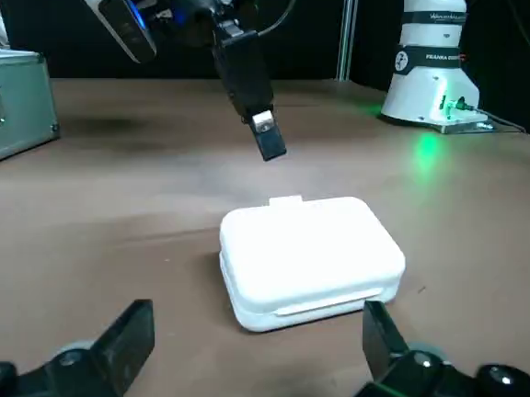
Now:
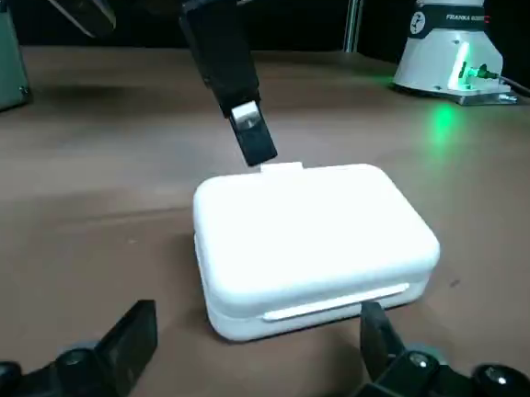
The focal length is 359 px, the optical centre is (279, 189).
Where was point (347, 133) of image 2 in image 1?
[339, 163]
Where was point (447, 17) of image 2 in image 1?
[427, 56]
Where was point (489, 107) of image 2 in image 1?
[467, 134]
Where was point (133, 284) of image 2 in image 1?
[173, 292]
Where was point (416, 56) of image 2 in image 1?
[401, 90]
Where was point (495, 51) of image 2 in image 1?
[471, 84]
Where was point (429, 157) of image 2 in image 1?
[409, 184]
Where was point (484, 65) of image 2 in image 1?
[462, 98]
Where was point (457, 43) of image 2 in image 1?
[437, 79]
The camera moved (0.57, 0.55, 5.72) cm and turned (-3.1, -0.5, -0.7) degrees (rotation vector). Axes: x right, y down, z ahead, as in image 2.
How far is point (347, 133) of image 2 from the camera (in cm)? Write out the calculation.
Match in image 1: (339, 163)
Lens distortion: small
With the camera's turn undone = (339, 163) rotated by (3.1, 0.5, 0.7) degrees = (343, 144)
Disparity in y = 144 - 133 = 11 px
Pixels from centre = 144 - 189 = -45 px
Depth = (focal length * move down - pixels from centre * move ahead) / disparity = (359 * 0.55 - (-45) * 5.72) / 11 = (197.45 - (-257.4)) / 11 = 454.85 / 11 = 41.4 cm
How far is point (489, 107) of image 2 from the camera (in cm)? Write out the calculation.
Match in image 1: (467, 134)
Lens distortion: small
With the camera's turn undone = (467, 134) rotated by (3.1, 0.5, 0.7) degrees = (474, 116)
Disparity in x = 474 - 489 = -15 px
Pixels from centre = 474 - 279 = 195 px
Depth = (focal length * move right - pixels from centre * move ahead) / disparity = (359 * 0.57 - 195 * 5.72) / (-15) = (204.63 - 1115.4) / (-15) = -910.77 / (-15) = 60.7 cm
